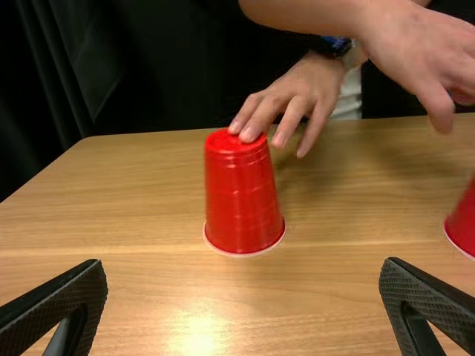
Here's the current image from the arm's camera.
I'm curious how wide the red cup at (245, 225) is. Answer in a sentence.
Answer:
I'd say 70 mm.
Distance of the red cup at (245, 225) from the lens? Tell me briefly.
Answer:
Roughly 286 mm from the viewpoint.
